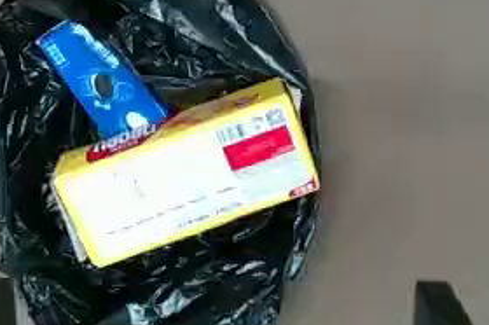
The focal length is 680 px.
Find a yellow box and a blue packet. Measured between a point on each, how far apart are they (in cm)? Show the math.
Yellow box: at (140, 191), depth ≈ 54.6 cm
Blue packet: at (102, 79), depth ≈ 55.4 cm
Difference across the image ≈ 9.6 cm
Depth difference = 55.4 - 54.6 = 0.8 cm
Total distance = sqrt(difference across the image^2 + depth difference^2) = sqrt(9.6^2 + 0.8^2) = 9.6 cm
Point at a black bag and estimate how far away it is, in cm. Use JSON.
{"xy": [187, 306], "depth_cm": 60.9}
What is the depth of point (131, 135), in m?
0.553
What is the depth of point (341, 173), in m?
0.640
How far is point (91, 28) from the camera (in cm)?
52.2
